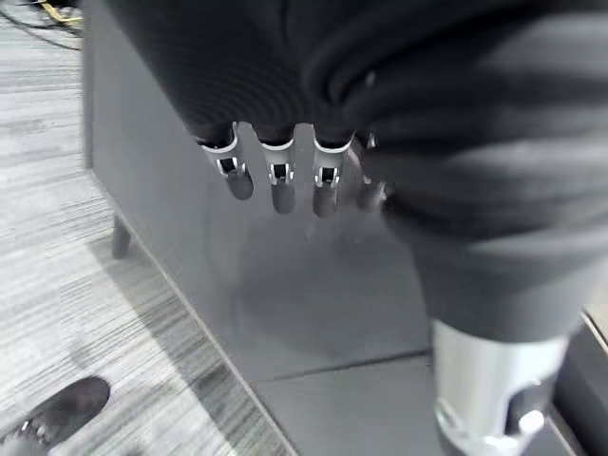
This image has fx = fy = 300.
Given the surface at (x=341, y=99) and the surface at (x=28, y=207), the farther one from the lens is the surface at (x=28, y=207).
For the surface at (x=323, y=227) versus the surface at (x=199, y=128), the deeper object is the surface at (x=323, y=227).
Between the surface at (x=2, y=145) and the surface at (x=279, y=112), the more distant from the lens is the surface at (x=2, y=145).
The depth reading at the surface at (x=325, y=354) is 30.0 centimeters.
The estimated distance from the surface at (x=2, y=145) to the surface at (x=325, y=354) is 74.4 centimeters.
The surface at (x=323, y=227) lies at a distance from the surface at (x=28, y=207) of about 63.3 centimeters.
